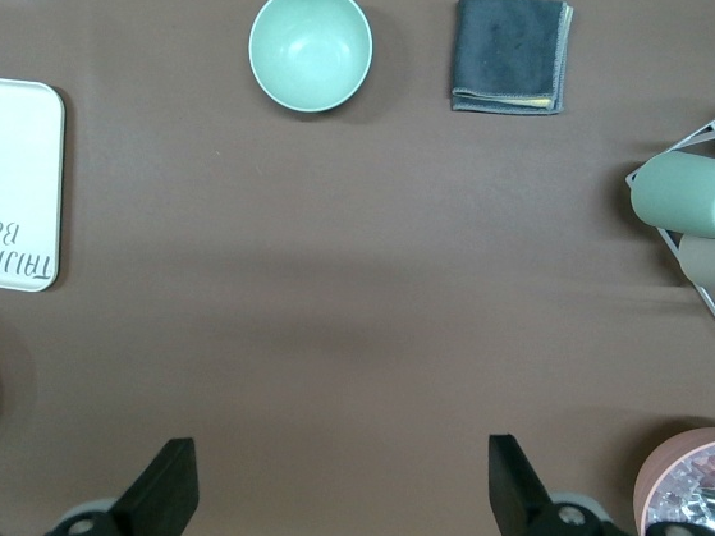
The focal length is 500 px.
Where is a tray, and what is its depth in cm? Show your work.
Pixel: (13, 117)
Edges: (14, 81), (14, 288)
Size in the image = 288 - 81 = 207 px
True size ≈ 26.7 cm
Depth = focal length × true size / size in the image = 500 × 26.7 / 207 = 64.5 cm
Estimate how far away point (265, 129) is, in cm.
59.8
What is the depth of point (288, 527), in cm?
64.4
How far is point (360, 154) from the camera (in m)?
0.589
